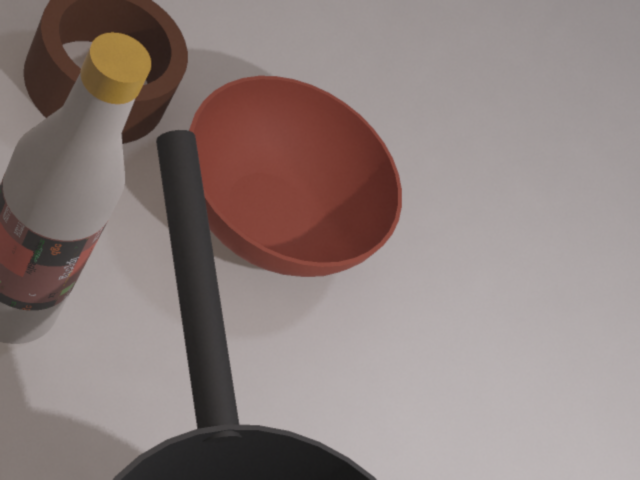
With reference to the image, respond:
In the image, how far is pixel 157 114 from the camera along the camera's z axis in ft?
3.07

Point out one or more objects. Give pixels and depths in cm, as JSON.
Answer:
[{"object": "bottle", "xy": [65, 188], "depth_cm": 71.1}]

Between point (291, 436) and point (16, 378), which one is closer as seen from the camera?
point (291, 436)

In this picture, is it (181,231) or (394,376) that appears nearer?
(181,231)

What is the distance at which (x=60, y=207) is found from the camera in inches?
28.25

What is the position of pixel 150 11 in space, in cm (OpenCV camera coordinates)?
(-11.4, -15.4, 94.8)

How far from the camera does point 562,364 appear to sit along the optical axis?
991 mm

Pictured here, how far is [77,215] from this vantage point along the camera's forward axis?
723 mm

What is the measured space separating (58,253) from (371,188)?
11.04 inches

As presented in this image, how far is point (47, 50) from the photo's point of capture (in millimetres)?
894

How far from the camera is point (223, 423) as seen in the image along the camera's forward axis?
71.9 cm

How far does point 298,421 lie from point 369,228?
14.8 centimetres

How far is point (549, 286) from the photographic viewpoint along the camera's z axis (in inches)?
40.43

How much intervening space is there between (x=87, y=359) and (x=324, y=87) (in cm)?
30.9

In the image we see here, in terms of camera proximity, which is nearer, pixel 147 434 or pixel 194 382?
pixel 194 382

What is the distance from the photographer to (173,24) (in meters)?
0.95

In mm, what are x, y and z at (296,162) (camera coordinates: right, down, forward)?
(-16, -54, 981)

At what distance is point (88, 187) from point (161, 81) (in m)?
0.22
